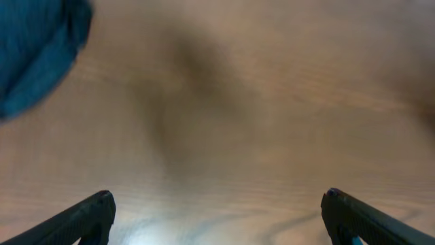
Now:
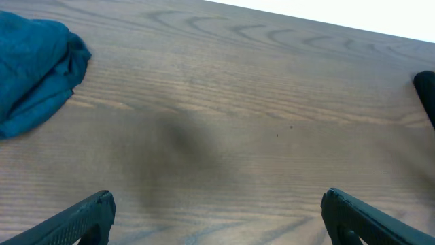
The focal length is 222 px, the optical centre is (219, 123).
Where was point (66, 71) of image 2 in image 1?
[66, 36]
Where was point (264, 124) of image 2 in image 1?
[288, 108]
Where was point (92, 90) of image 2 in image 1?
[98, 58]
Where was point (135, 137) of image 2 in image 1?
[147, 118]
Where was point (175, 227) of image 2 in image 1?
[187, 216]
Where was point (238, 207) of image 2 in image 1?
[250, 198]
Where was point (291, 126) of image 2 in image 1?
[317, 113]
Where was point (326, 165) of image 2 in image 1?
[347, 158]
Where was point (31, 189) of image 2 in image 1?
[42, 171]
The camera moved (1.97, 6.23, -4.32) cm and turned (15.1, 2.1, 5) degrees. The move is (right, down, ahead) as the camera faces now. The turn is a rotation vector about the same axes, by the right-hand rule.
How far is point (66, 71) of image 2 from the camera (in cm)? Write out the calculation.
In image 1: (66, 36)
Lens distortion: small
With the camera's turn undone = (66, 36) rotated by (-15.1, -2.1, -5) degrees = (59, 110)
Parallax in y = 110 - 71 = 39 px
Pixels from centre = 110 - 123 = -13 px
Depth = (focal length · move down - pixels from centre · move ahead) / parallax = (222 · 6.23 - (-13) · (-4.32)) / 39 = (1383.06 - 56.16) / 39 = 1326.9 / 39 = 34.0 cm
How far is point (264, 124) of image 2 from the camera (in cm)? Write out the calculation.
In image 1: (288, 108)
Lens distortion: small
With the camera's turn undone = (288, 108) rotated by (-15.1, -2.1, -5) degrees = (281, 161)
Parallax in y = 161 - 124 = 37 px
Pixels from centre = 161 - 123 = 38 px
Depth = (focal length · move down - pixels from centre · move ahead) / parallax = (222 · 6.23 - 38 · (-4.32)) / 37 = (1383.06 - (-164.16)) / 37 = 1547.22 / 37 = 41.8 cm
